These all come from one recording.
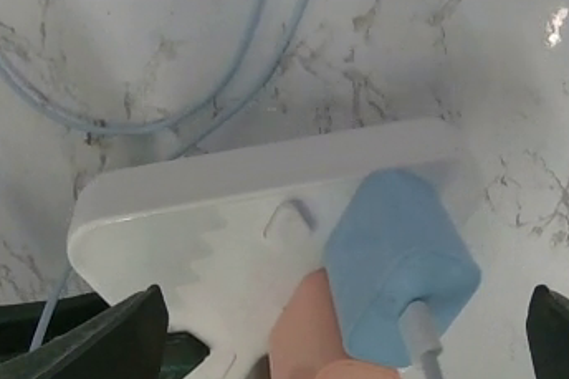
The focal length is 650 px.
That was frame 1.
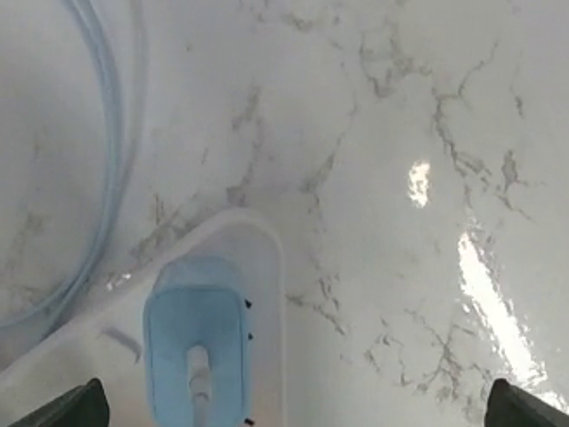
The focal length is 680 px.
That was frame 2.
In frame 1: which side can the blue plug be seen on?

right

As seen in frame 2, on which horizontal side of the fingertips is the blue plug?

left

